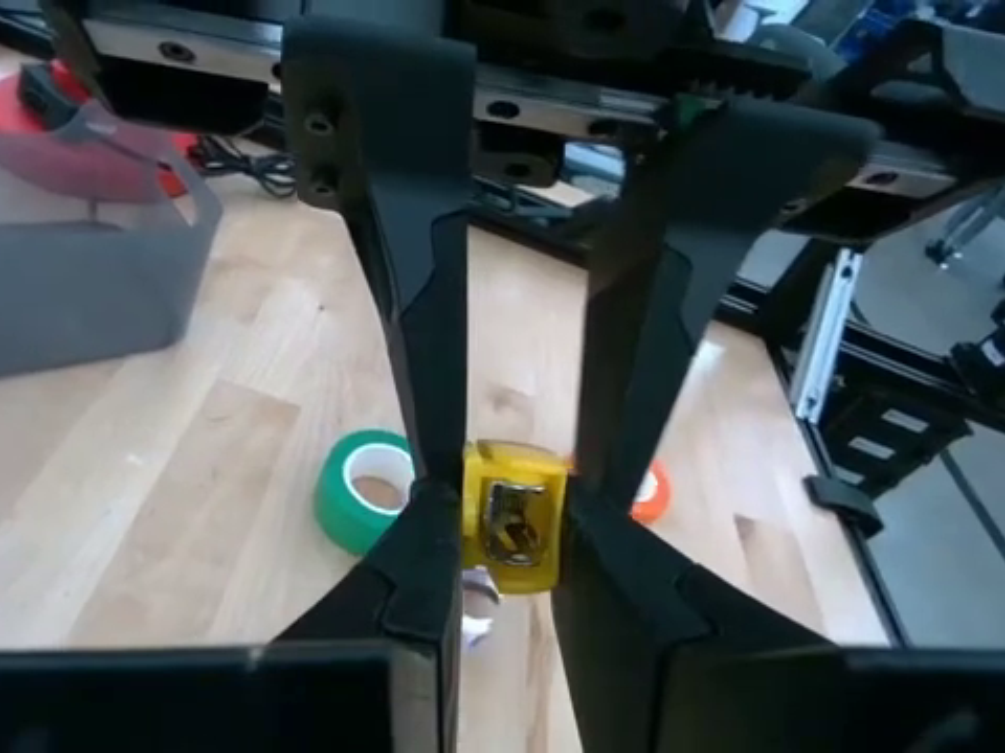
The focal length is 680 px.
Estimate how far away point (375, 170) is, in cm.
11.0
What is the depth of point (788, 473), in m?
0.490
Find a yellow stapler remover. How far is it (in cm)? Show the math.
Position in the image: (516, 513)
Edges: (502, 592), (519, 444)
Apparent size = √((519 − 502)² + (592 − 444)²) = 149 px
Physical size ≈ 2.2 cm
Depth = focal length × physical size ÷ apparent size = 680 × 2.2 ÷ 149 = 10.0 cm
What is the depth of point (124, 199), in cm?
41.9
